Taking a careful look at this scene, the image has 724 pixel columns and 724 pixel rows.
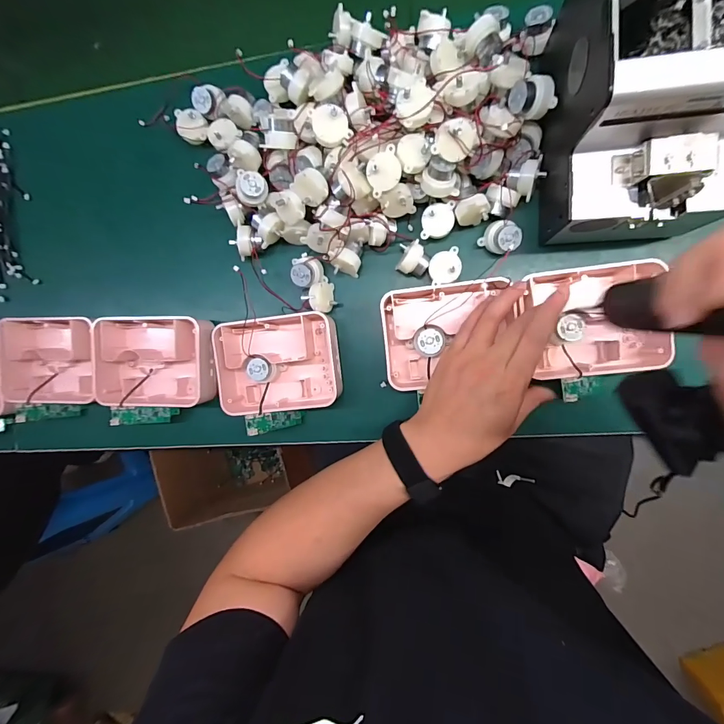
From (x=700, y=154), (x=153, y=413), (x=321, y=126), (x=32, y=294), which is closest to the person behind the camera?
(x=700, y=154)

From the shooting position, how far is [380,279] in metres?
0.413

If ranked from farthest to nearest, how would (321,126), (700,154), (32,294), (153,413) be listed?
(32,294) > (153,413) > (321,126) > (700,154)

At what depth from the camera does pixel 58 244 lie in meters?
0.472

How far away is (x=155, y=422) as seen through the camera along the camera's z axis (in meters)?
0.435

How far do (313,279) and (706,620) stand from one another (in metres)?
1.221

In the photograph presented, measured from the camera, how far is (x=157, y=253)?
48.3 cm

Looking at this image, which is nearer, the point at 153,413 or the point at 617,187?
the point at 617,187

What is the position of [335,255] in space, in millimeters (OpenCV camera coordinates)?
(-28, -110, 384)

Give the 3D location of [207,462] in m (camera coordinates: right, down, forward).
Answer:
(-0.452, 0.294, 1.097)

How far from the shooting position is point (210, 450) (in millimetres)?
1128

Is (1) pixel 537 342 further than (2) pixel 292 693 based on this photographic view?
Yes

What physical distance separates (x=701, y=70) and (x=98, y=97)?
1.850 ft

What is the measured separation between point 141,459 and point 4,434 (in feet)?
2.195

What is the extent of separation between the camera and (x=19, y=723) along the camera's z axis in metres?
1.060

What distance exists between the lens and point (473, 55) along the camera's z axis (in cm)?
34.8

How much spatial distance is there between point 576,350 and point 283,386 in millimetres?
313

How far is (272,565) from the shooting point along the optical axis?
0.324 metres

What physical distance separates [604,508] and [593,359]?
25.1cm

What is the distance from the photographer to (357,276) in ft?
1.352

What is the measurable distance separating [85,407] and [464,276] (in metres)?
0.486

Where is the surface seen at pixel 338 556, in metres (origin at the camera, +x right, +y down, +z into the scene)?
(-0.022, 0.177, 0.341)
